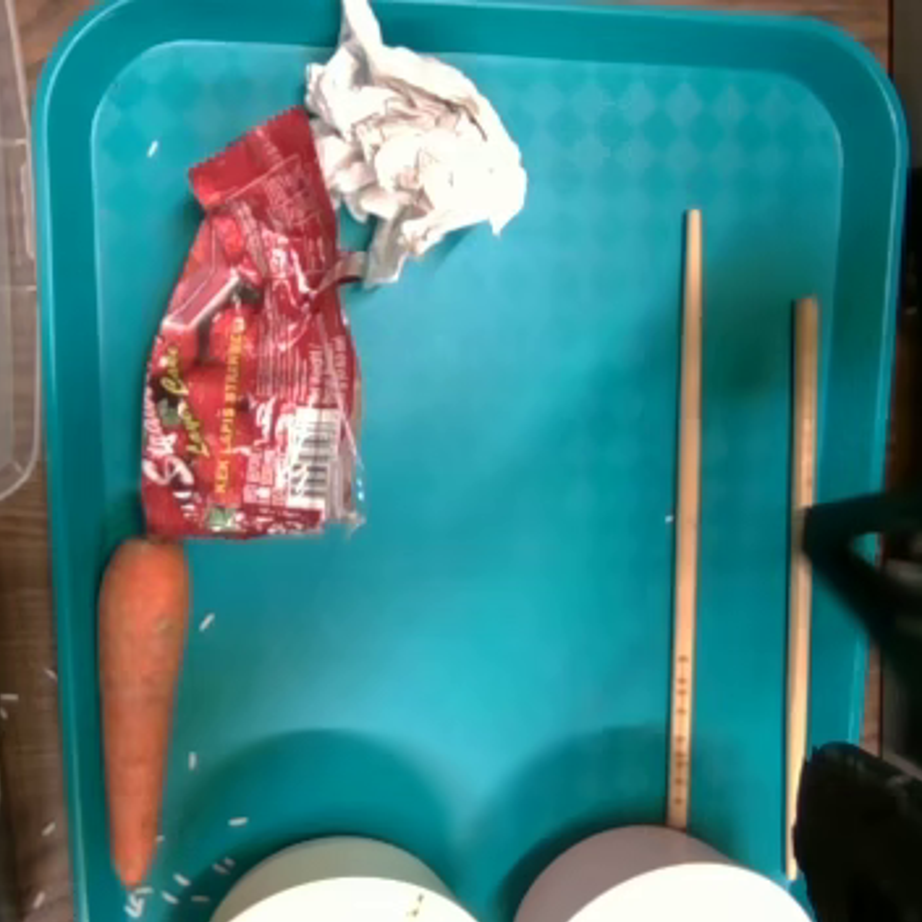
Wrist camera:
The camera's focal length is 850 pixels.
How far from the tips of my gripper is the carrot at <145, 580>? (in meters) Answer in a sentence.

The gap from the gripper tips to the carrot is around 0.200 m.

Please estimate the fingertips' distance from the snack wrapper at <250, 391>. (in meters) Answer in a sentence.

Measured from the fingertips, the snack wrapper is 0.198 m away.

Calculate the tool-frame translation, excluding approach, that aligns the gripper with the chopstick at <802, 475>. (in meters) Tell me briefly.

Go 0.159 m to the right and 0.074 m down.

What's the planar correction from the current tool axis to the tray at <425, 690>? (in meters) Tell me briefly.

Move 0.011 m to the right and 0.144 m down.

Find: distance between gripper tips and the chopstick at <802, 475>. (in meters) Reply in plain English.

Straight-line range from the fingertips to the chopstick at <802, 475>: 0.288 m.

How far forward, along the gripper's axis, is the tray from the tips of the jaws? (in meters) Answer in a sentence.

In the gripper's forward direction, the gap from the tips to the tray measures 0.184 m.

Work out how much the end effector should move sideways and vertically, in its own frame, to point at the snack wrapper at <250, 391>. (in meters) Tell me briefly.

Go 0.047 m to the left and 0.026 m down.

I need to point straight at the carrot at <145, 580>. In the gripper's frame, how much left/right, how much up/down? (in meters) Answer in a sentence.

It's 0.081 m to the left and 0.081 m down in the gripper's frame.

